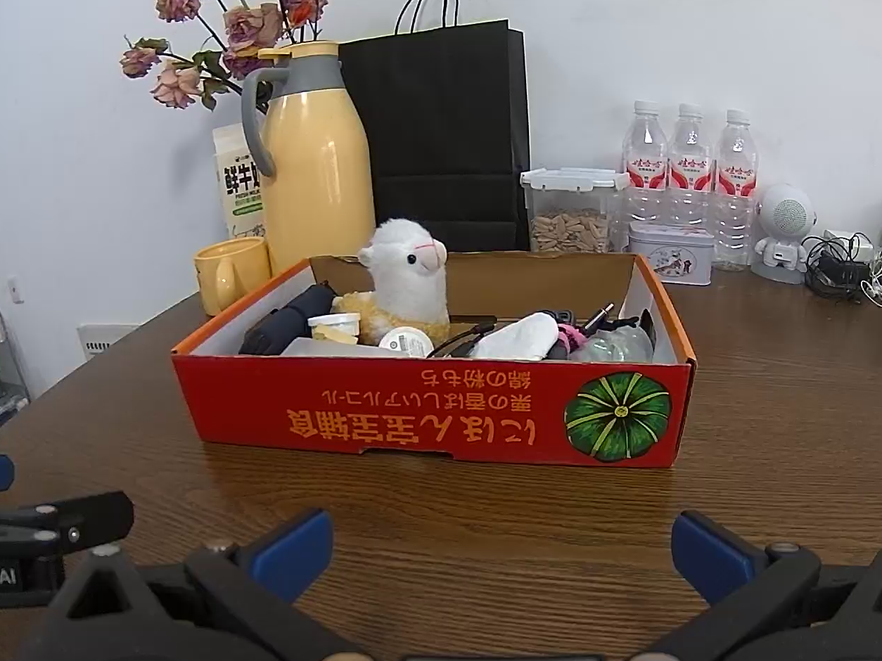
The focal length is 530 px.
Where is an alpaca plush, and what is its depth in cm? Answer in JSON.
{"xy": [403, 258], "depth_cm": 35.5}
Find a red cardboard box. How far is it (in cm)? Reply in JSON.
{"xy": [586, 414], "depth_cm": 28.1}
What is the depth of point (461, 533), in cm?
26.0
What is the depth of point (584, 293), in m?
0.479
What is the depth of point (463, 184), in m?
0.628
